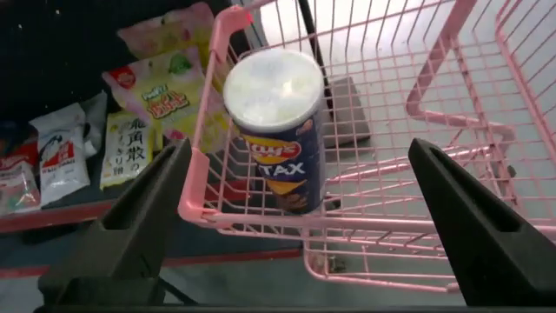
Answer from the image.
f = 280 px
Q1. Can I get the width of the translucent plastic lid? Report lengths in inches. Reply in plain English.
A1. My estimate is 2.6in.

